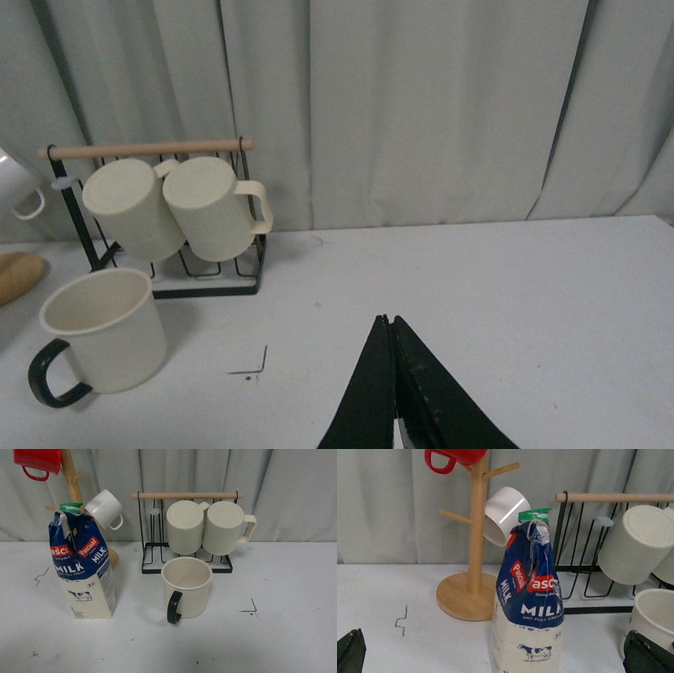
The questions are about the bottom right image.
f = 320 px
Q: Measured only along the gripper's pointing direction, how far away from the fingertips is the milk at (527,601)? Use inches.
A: About 6.9 in.
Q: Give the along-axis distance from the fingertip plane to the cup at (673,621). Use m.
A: About 0.253 m.
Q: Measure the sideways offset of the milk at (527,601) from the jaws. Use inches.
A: 2.3 in right.
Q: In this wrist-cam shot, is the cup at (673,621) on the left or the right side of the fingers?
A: Right.
